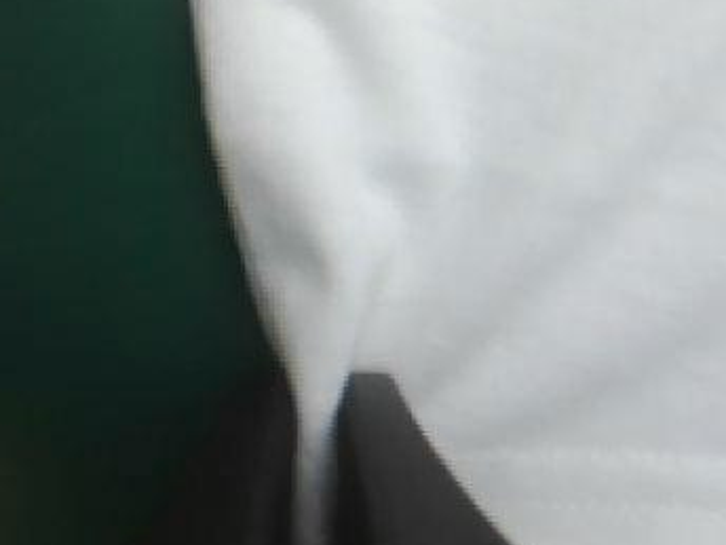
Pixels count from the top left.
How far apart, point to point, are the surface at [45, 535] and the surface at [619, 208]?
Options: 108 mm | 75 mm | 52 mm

75 mm

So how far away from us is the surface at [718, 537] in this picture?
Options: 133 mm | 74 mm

133 mm

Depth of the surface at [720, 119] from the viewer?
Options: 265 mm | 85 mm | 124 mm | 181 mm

124 mm

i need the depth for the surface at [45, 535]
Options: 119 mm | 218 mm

119 mm

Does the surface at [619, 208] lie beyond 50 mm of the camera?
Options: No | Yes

Yes

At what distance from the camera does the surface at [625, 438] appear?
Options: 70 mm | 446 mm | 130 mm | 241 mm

130 mm

